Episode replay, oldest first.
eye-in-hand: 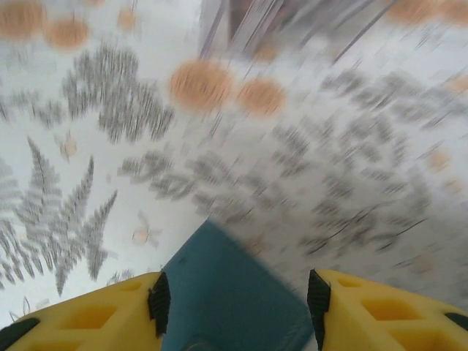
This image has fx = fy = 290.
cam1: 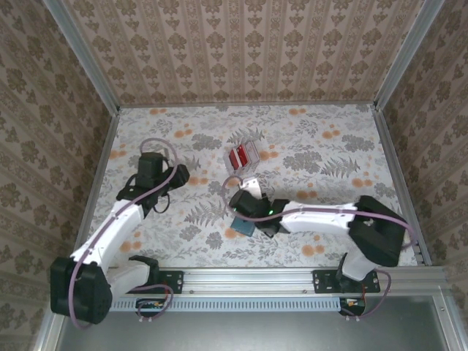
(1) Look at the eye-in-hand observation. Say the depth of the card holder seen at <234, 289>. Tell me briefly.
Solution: Around 6.0 inches.
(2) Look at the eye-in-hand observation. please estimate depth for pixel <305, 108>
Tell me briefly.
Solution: 7.5 inches.
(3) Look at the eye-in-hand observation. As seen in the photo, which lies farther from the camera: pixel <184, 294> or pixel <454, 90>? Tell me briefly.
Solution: Pixel <454, 90>, I'd say.
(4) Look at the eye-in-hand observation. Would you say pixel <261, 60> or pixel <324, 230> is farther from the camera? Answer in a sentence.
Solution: It would be pixel <261, 60>.
